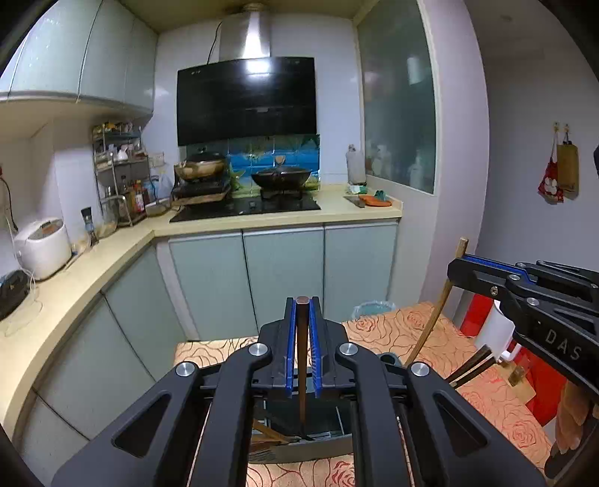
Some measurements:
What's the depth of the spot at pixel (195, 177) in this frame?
Maybe 104.0cm.
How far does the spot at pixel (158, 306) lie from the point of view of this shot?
About 91.8cm from the camera.
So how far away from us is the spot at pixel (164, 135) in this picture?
Somewhere near 120.4cm.
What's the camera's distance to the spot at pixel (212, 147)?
Approximately 129.4cm.
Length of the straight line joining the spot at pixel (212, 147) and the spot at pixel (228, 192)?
32.1cm
